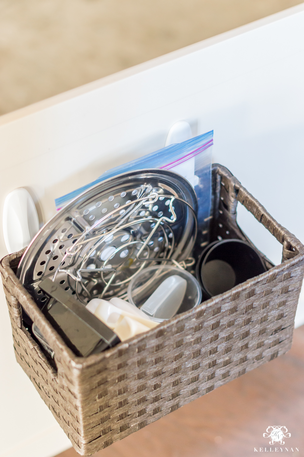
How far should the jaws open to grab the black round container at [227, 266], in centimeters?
~7.7 cm
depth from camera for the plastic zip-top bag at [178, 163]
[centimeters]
~76.7 cm
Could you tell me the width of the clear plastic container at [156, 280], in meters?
~0.083 m
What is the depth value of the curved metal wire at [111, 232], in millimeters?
~736 mm
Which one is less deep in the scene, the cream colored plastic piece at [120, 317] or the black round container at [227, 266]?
the cream colored plastic piece
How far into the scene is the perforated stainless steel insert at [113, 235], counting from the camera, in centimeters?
~76.4 cm
